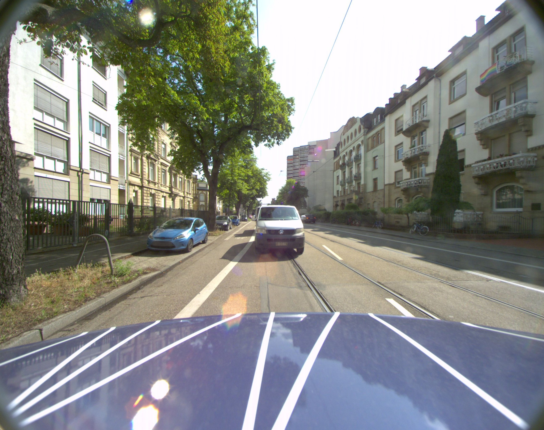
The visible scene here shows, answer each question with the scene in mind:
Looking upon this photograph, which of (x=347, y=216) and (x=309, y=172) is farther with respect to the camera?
(x=309, y=172)

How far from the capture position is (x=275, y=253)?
8085 mm

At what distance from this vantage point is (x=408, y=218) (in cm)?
2007

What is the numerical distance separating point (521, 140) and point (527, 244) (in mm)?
8279

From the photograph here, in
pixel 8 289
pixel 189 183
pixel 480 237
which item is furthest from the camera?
pixel 189 183

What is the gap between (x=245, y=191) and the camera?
3091 centimetres

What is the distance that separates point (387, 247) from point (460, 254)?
106 inches

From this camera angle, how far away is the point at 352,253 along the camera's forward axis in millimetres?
8000

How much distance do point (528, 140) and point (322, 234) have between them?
14.7 m

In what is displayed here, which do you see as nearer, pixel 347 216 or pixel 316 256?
pixel 316 256

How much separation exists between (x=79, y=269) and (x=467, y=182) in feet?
84.5

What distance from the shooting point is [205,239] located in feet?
34.9

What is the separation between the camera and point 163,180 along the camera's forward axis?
2802 centimetres

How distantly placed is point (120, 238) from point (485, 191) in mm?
26050

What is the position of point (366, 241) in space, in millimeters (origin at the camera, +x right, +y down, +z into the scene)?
(5630, 1488, 11459)

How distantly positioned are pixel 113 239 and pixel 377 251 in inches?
528

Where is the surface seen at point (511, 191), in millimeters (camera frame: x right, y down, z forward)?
(17602, -1885, 14068)

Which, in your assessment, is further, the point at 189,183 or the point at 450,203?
the point at 189,183

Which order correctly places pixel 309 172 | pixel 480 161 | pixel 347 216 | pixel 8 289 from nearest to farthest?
pixel 8 289 → pixel 480 161 → pixel 347 216 → pixel 309 172

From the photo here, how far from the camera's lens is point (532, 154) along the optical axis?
12.5 meters

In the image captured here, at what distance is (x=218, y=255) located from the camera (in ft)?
26.6

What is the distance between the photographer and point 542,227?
1202 cm

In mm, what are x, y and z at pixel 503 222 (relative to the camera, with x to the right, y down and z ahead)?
(16692, 388, 13856)
